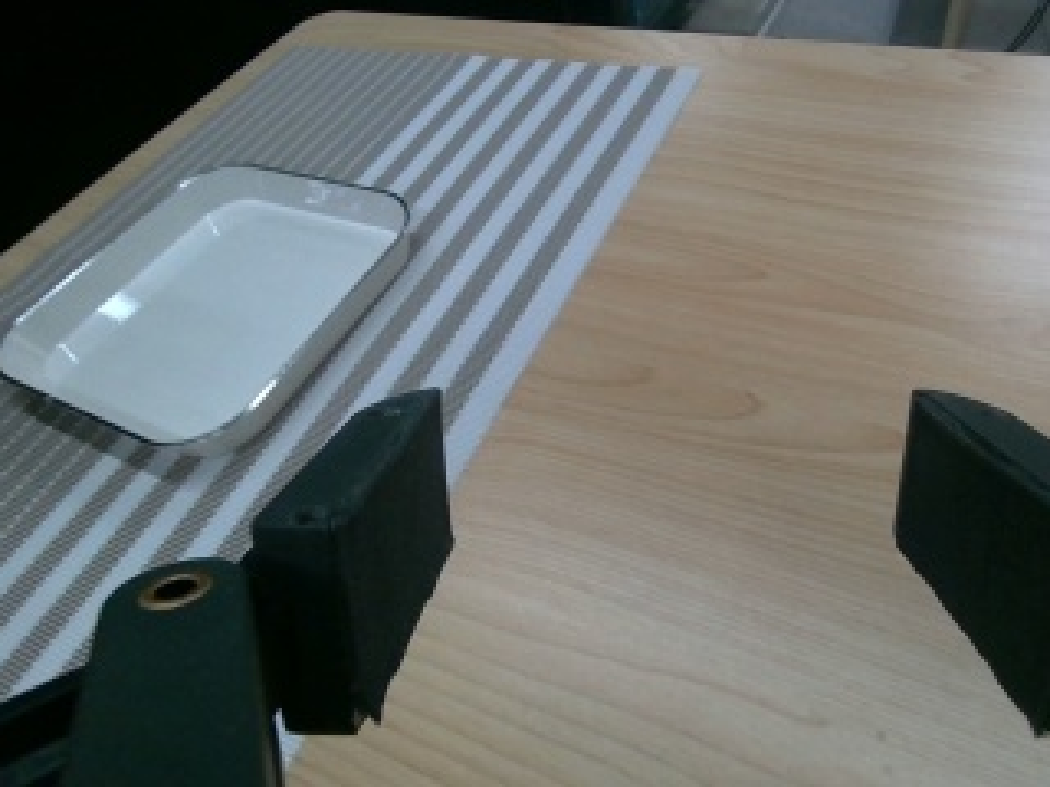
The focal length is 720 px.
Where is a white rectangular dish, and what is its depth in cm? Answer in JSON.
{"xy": [178, 336], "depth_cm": 32.0}
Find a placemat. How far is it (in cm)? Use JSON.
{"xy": [513, 142], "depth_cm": 37.5}
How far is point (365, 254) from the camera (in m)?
0.33
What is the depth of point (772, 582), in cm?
21.1
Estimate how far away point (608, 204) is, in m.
0.33
